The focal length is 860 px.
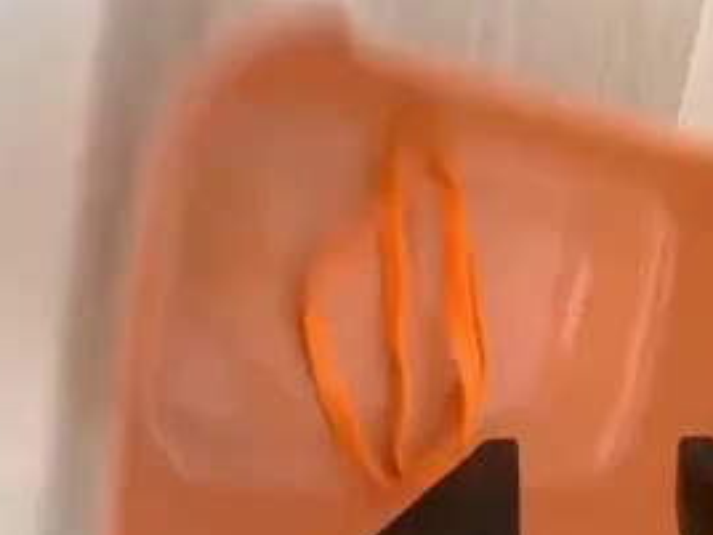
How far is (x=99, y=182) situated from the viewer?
0.177m

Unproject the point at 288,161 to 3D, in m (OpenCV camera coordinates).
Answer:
(-0.013, -0.022, 0.186)

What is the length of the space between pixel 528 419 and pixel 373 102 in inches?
3.50

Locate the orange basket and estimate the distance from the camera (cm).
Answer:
(453, 328), 20.1 cm

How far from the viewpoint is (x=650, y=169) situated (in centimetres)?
20.6

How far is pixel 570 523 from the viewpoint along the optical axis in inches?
7.90

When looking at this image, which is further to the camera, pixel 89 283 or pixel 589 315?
pixel 589 315

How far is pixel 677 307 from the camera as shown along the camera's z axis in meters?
0.220

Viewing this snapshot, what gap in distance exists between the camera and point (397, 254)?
0.197m

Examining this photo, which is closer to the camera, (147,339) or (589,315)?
(147,339)

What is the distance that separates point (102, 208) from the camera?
0.178 m

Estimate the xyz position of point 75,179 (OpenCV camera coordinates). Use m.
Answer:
(-0.051, -0.016, 0.175)

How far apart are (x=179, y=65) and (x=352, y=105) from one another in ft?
0.112

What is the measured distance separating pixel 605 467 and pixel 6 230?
0.488 feet

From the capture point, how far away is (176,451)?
0.606 ft

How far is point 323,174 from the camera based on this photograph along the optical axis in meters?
0.189

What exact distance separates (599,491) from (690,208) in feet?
0.253

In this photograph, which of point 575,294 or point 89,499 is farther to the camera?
point 575,294
